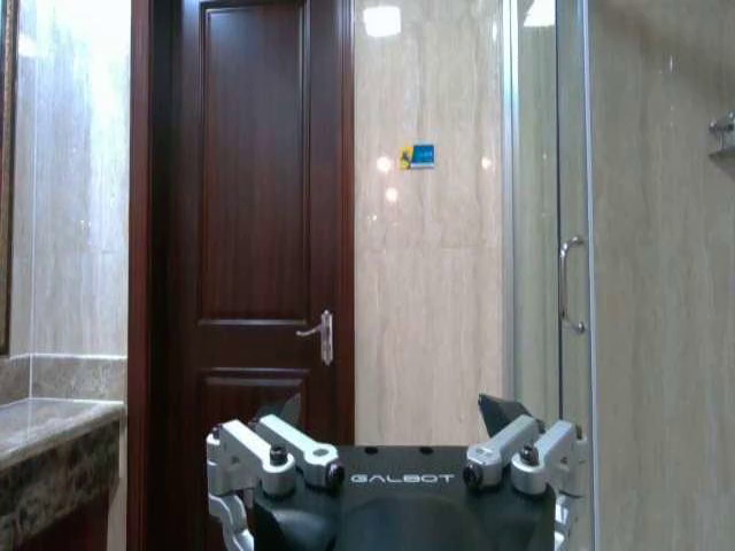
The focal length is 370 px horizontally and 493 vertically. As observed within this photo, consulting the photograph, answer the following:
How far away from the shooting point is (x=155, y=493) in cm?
137.8

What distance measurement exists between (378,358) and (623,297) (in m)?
0.85

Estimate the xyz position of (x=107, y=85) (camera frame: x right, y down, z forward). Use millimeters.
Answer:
(-1017, -565, 1420)

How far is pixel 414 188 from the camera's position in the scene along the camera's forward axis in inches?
52.16

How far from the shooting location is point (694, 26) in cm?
129.0

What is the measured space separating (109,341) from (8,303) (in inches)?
12.53

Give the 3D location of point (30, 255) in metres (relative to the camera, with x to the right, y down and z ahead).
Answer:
(-1.295, -0.071, 1.401)

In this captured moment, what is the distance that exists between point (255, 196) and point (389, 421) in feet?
2.71

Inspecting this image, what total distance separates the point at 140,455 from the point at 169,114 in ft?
3.25

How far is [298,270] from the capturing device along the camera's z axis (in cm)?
143.4

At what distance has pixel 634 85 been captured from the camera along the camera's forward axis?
1.29m

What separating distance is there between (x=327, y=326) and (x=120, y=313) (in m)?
0.77

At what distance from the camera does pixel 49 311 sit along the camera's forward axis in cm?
138.4

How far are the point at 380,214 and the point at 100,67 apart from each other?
1.17 m

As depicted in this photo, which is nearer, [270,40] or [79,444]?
[79,444]

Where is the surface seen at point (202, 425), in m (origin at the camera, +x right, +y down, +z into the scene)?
(-0.650, 0.421, 1.423)

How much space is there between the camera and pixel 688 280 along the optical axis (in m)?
1.25

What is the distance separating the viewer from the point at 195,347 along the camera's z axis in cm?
144.2

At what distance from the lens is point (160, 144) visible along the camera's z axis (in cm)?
143.2
